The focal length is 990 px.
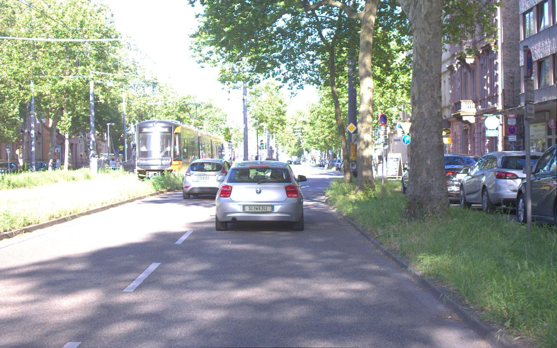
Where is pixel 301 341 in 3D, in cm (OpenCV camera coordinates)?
(21, 144, 842)

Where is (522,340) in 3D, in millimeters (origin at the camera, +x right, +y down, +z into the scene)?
(1943, 1337, 7845)

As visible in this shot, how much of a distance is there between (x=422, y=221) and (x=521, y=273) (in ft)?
19.6

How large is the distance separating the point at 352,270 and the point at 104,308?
443 centimetres

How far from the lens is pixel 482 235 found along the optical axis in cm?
1460

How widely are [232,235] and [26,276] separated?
718 cm

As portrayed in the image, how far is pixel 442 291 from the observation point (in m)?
10.9

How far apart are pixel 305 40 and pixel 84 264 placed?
29014 mm

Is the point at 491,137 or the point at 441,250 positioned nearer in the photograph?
the point at 441,250

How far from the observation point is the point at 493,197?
2335 centimetres

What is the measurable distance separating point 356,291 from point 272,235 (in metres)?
7.95

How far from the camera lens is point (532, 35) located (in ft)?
172

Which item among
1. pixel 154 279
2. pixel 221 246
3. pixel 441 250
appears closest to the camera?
pixel 154 279

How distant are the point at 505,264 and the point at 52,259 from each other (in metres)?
6.92

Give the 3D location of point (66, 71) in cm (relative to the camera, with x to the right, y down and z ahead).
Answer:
(-1319, -619, 6236)

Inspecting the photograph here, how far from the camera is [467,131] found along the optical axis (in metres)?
72.2

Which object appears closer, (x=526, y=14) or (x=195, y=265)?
(x=195, y=265)

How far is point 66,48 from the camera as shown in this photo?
61051 mm

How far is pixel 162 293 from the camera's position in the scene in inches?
439

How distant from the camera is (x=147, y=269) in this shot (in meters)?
13.5

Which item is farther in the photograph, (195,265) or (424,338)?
(195,265)

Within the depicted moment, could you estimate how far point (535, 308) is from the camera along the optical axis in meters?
8.49

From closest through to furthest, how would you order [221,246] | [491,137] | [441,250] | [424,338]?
1. [424,338]
2. [441,250]
3. [221,246]
4. [491,137]
